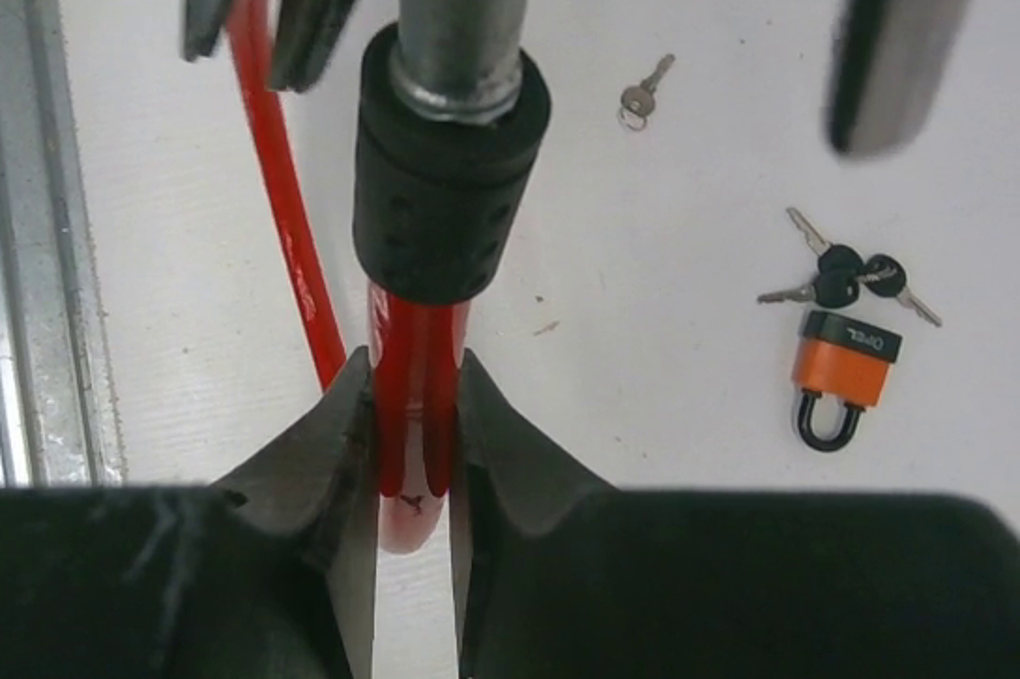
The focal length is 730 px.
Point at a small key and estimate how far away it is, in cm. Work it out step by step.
Location: (884, 275)
Edges: (868, 260), (933, 324)
Size in the image = sqrt((933 - 868)^2 + (324 - 260)^2) = 91 px
True size: about 5.3 cm
Distance = focal length * true size / size in the image = 730 * 5.3 / 91 = 42.5 cm
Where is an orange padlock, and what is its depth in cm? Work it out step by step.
Location: (846, 356)
Edges: (815, 447), (857, 321)
Size in the image = sqrt((857 - 815)^2 + (447 - 321)^2) = 133 px
True size: about 7.1 cm
Distance = focal length * true size / size in the image = 730 * 7.1 / 133 = 39.0 cm
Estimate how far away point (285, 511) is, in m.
0.070
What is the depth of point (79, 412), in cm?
38.3
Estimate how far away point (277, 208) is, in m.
0.261
